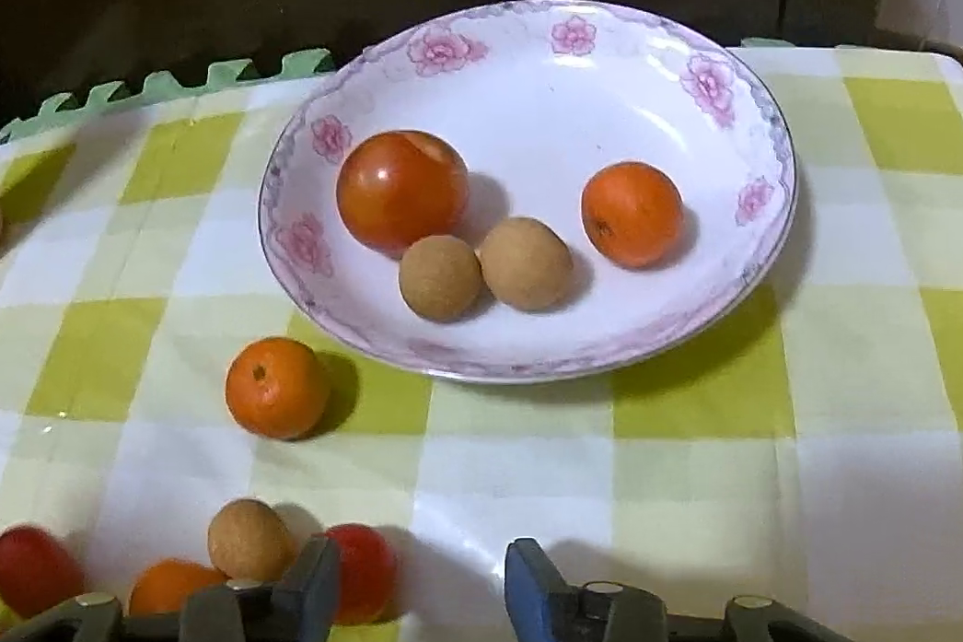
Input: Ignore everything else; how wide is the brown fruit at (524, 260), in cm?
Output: Side to side, the width of the brown fruit at (524, 260) is about 3.0 centimetres.
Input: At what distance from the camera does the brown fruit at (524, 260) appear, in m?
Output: The brown fruit at (524, 260) sits 0.199 metres from the camera.
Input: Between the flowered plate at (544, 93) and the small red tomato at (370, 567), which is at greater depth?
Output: As for the flowered plate at (544, 93) and the small red tomato at (370, 567), the farther away is the flowered plate.
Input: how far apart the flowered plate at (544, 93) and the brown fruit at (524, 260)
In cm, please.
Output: The actual distance between the flowered plate at (544, 93) and the brown fruit at (524, 260) is close to 10.8 centimetres.
